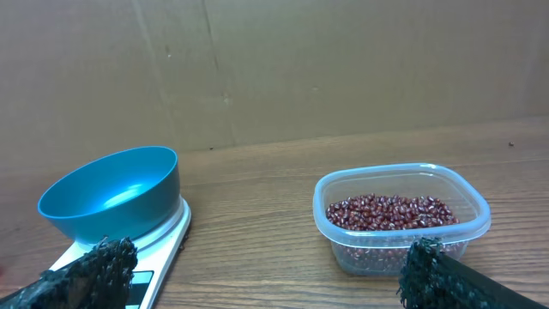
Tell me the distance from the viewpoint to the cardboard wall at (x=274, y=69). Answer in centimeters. ~56.9 centimeters.
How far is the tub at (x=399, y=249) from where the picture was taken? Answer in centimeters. ~23.9 centimeters.
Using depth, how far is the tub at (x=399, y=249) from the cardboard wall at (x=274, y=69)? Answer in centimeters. ~42.9 centimeters.
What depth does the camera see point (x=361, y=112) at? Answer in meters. ~0.590 meters.
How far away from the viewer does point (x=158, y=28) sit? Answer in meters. ~0.556 meters.
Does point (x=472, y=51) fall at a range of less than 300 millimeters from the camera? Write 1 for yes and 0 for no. 0
